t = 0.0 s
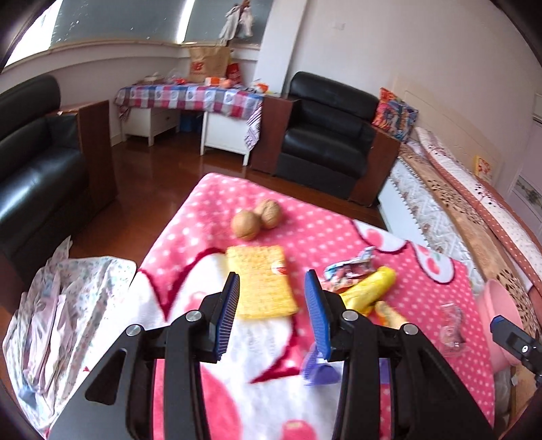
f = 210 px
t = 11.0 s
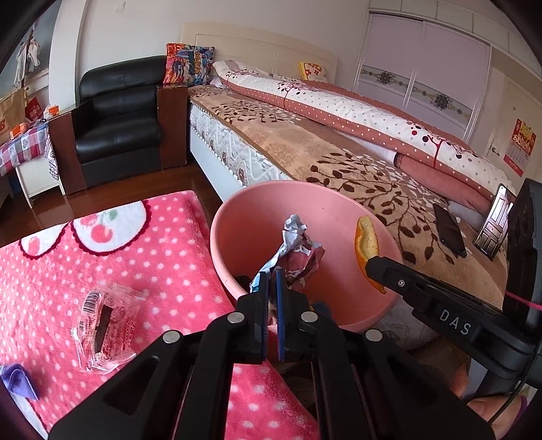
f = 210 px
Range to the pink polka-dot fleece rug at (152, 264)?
It's roughly 190 mm from the lens.
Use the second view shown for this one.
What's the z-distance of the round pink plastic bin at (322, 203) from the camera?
Depth: 312 mm.
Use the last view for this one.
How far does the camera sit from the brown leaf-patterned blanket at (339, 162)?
The camera is 435 mm from the brown leaf-patterned blanket at (339, 162).
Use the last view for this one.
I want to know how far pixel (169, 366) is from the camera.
About 48 mm from the camera.
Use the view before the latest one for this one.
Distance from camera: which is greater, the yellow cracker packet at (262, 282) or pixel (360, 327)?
That would be the yellow cracker packet at (262, 282).
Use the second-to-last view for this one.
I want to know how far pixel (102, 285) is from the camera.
The depth is 540 mm.
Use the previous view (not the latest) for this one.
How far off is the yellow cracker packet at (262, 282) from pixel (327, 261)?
That's roughly 95 mm.
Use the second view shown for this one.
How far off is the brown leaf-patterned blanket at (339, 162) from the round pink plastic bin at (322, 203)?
Approximately 176 mm.
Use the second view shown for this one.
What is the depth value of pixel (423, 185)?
It's 432 mm away.
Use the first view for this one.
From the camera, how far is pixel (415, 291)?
Roughly 230 mm.
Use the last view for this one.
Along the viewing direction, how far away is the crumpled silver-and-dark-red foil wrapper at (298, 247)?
Depth: 142 mm.
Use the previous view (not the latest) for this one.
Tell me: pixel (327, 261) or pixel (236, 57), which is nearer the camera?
Pixel (327, 261) is nearer.
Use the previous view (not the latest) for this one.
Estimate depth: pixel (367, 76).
That's 1351 mm.
